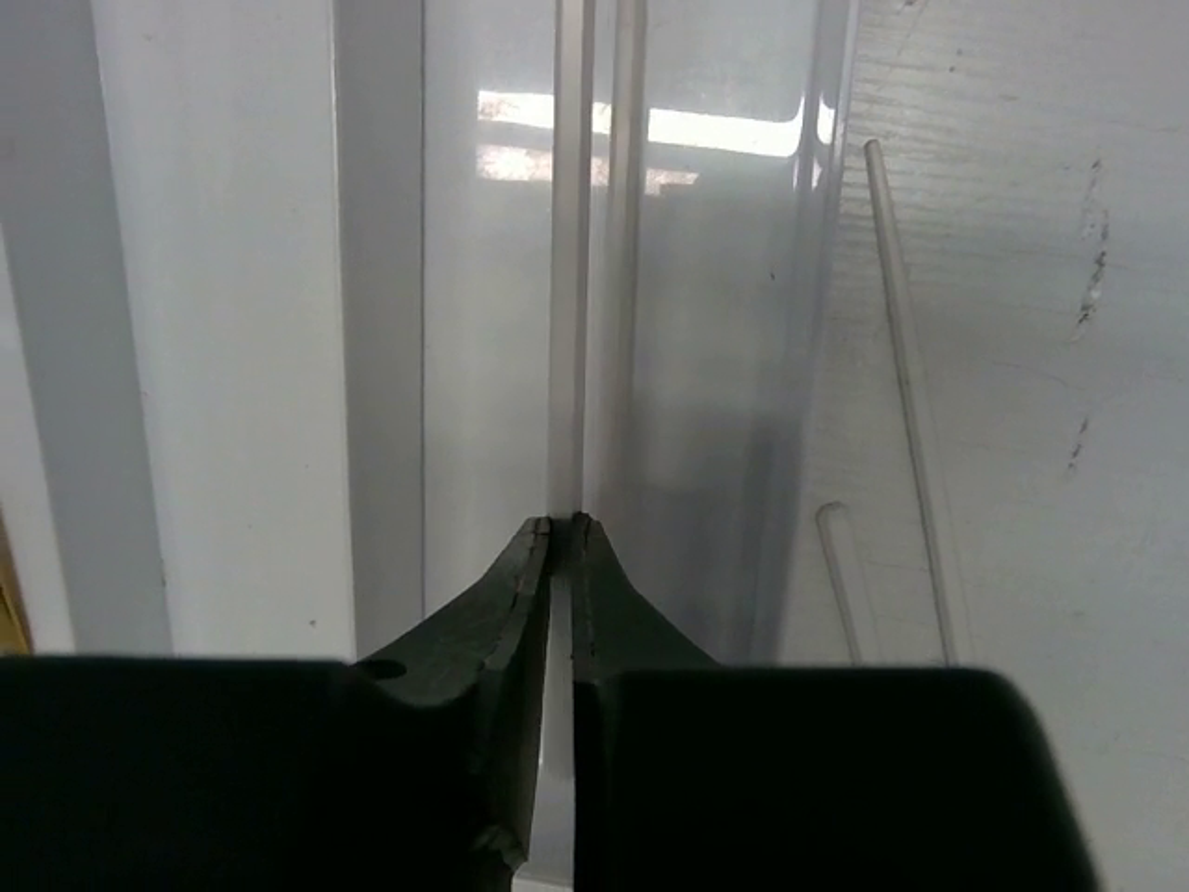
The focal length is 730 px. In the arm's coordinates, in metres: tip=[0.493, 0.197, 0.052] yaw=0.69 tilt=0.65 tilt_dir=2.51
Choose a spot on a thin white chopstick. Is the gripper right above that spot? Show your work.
Thin white chopstick: pixel (571, 279)
Spot straight below the gripper: (593, 491)
Gap right in the picture ≈ -0.006 m
Gap up in the picture ≈ 0.051 m
Picture right, in the arm's axes = (cos(yaw), sin(yaw)) = (cos(0.69), sin(0.69)) = (0.771, 0.637)
Picture up, in the arm's axes = (-sin(yaw), cos(yaw)) = (-0.637, 0.771)
Move = gap right * picture right + gap up * picture up = -0.006 * (0.771, 0.637) + 0.051 * (-0.637, 0.771) = (-0.037, 0.035) m
New position = tip + move = (0.493, 0.197) + (-0.037, 0.035) = (0.456, 0.232) m
Distance to move = sqrt((-0.037)^2 + 0.035^2) = 0.051 m
Lined up (within 0.02 m)? 0.051 >= 0.02, so no
